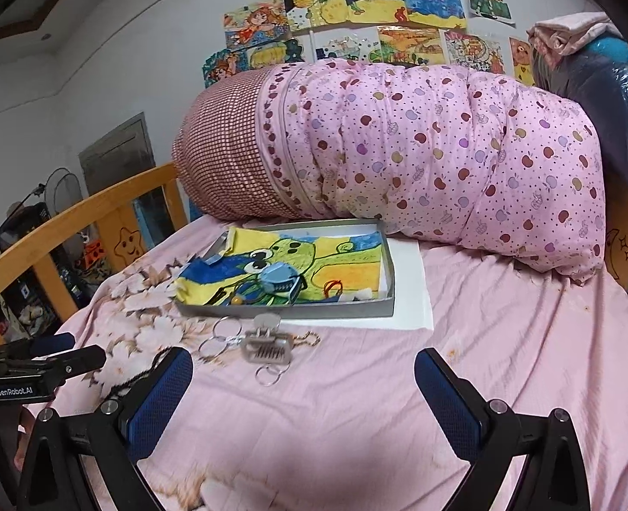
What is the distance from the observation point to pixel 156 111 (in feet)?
3.710

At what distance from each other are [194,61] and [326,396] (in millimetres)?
1466

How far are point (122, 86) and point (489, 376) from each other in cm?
202.3

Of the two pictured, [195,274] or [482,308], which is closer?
[482,308]

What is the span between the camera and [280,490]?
0.162 m

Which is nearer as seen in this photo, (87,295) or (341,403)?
(341,403)

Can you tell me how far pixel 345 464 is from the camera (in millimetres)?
182

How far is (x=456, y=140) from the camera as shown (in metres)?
0.360

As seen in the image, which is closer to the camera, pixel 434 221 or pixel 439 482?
pixel 439 482

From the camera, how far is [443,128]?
1.207ft

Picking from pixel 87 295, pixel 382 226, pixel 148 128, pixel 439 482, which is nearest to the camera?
pixel 439 482

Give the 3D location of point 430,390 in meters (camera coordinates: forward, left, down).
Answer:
(0.087, -0.046, 0.052)

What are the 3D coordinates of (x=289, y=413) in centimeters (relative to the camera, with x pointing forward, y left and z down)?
(23.8, 2.4, 16.1)

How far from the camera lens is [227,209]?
2.230 feet

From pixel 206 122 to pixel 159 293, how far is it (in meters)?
0.405

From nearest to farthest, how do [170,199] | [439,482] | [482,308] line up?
[439,482], [482,308], [170,199]

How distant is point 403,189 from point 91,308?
2.047 ft

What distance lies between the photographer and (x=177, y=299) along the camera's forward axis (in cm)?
39.5

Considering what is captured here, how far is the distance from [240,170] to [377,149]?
0.298 metres

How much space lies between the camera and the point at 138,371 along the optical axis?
0.292 metres

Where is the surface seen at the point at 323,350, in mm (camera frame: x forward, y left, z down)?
(315, -12, 117)

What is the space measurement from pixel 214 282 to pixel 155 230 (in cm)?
145.9

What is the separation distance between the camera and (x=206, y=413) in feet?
0.786
